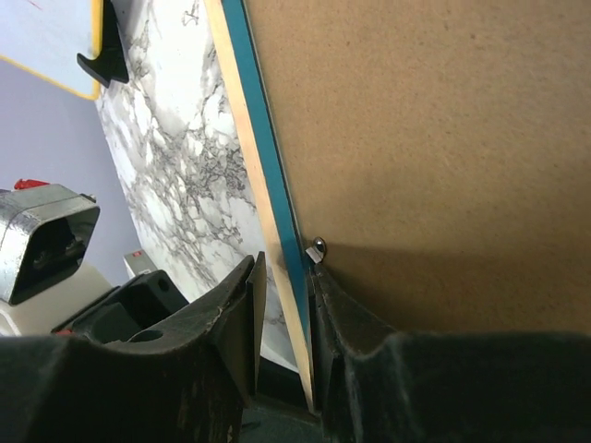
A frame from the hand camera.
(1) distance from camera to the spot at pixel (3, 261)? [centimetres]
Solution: Maybe 13.7 centimeters.
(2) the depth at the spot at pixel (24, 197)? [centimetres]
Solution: It's roughly 14.5 centimeters from the lens.
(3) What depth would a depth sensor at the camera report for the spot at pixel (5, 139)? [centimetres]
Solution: Depth: 52.8 centimeters.
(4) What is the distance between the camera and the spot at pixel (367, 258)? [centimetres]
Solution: About 12.2 centimeters.
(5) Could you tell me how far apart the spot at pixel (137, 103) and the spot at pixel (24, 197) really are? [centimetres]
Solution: 23.1 centimeters
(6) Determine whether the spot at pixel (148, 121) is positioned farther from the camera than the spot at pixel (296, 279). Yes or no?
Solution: yes
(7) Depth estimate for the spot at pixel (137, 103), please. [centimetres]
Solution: About 34.6 centimeters.
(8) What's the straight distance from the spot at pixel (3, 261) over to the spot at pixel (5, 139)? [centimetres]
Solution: roughly 52.4 centimeters
